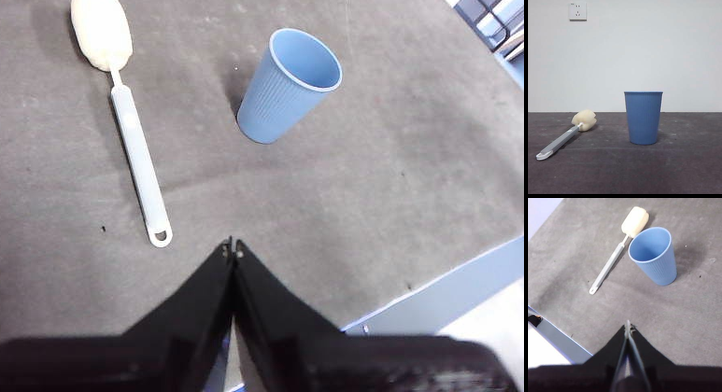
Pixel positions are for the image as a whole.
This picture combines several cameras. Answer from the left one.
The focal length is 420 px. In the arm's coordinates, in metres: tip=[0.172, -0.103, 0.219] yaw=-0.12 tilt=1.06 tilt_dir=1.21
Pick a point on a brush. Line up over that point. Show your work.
Brush: pixel (127, 122)
Going straight down, the gripper lands at: (111, 386)
Offset right in the picture ≈ -0.026 m, ignoring height (the point only appears right of the landing spot because of the viewpoint)
Offset up in the picture ≈ 0.215 m
Picture right, in the arm's axes = (cos(yaw), sin(yaw)) = (cos(-0.12), sin(-0.12)) = (0.993, -0.120)
Picture up, in the arm's axes = (-sin(yaw), cos(yaw)) = (0.120, 0.993)
Move = offset right × picture right + offset up × picture up = -0.026 × (0.993, -0.120) + 0.215 × (0.120, 0.993) = (0.000, 0.217) m
Target = tip + move = (0.172, -0.103) + (0.000, 0.217) = (0.172, 0.114) m
Distance to move = √(0.000² + 0.217²) = 0.217 m
Lined up before the move (within 0.02 m)? 0.217 ≥ 0.02, so no
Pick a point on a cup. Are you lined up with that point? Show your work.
Cup: pixel (290, 86)
Going straight down, the gripper lands at: (111, 386)
Offset right in the picture ≈ 0.107 m
Offset up in the picture ≈ 0.242 m
Picture right, in the arm's axes = (cos(yaw), sin(yaw)) = (cos(-0.12), sin(-0.12)) = (0.993, -0.120)
Picture up, in the arm's axes = (-sin(yaw), cos(yaw)) = (0.120, 0.993)
Move = offset right × picture right + offset up × picture up = 0.107 × (0.993, -0.120) + 0.242 × (0.120, 0.993) = (0.135, 0.227) m
Target = tip + move = (0.172, -0.103) + (0.135, 0.227) = (0.307, 0.124) m
Distance to move = √(0.135² + 0.227²) = 0.264 m
Lined up (within 0.02 m)? 0.264 ≥ 0.02, so no
